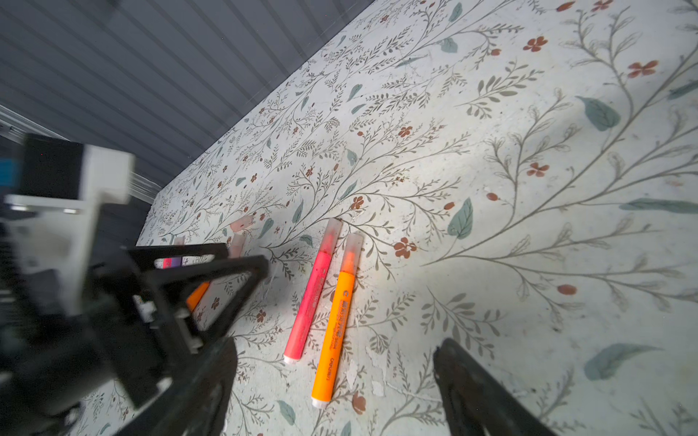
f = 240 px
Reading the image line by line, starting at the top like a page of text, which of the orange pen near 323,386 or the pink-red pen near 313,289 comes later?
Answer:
the orange pen
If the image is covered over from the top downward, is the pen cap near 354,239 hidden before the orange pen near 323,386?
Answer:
yes
